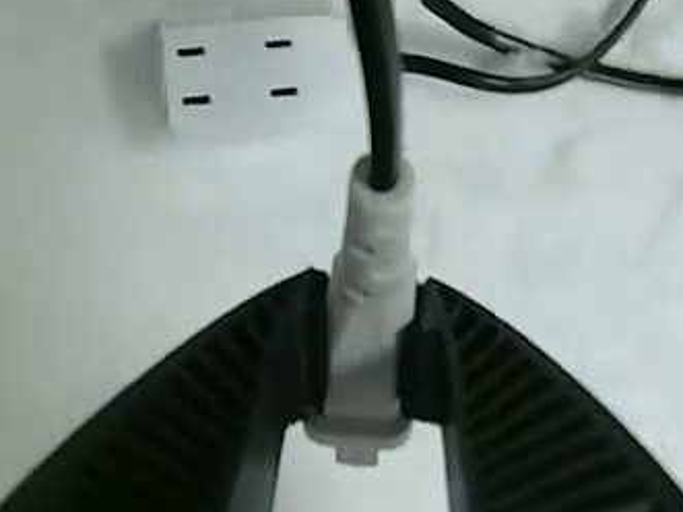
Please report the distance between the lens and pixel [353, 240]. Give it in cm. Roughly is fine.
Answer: It's roughly 12 centimeters from the lens.
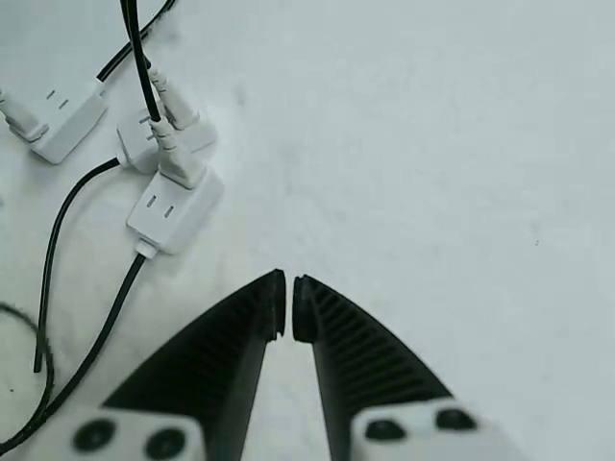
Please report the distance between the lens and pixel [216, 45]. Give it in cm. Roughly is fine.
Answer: It's roughly 27 centimeters from the lens.
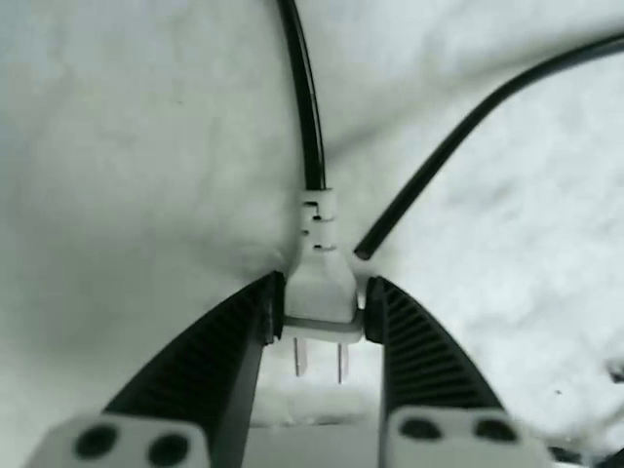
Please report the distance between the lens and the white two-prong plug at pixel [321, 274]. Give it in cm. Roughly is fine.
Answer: It's roughly 12 centimeters from the lens.
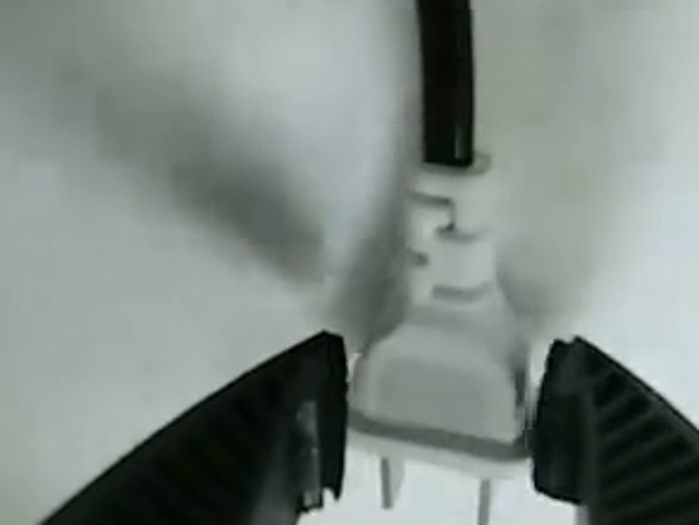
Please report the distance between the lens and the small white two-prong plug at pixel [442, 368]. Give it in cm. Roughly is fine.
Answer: It's roughly 12 centimeters from the lens.
